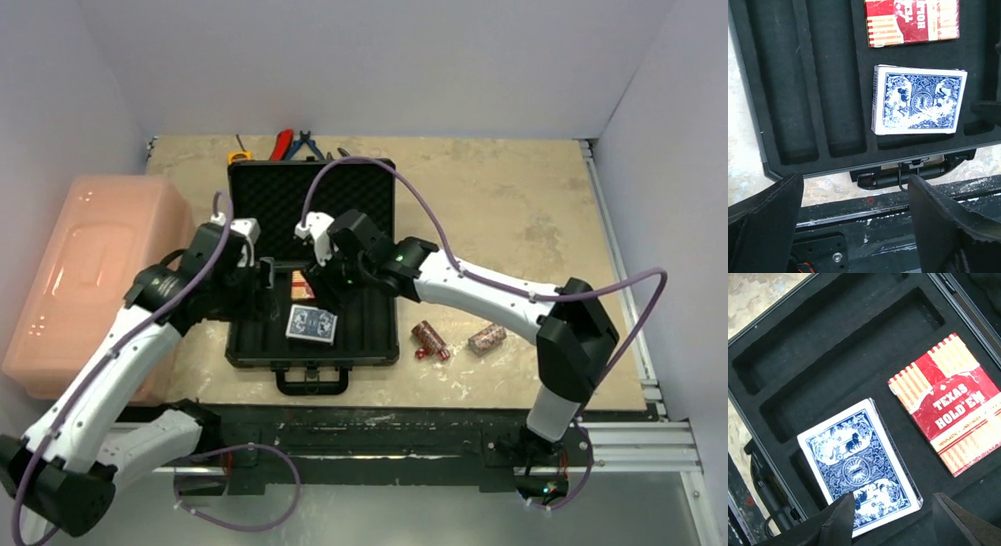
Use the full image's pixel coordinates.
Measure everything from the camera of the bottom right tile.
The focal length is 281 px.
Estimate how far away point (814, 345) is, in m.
0.266
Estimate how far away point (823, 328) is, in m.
0.265
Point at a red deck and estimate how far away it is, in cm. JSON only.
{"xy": [956, 401], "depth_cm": 21.3}
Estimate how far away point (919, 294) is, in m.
0.240
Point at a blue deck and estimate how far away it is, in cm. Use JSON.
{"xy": [858, 463], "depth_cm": 21.3}
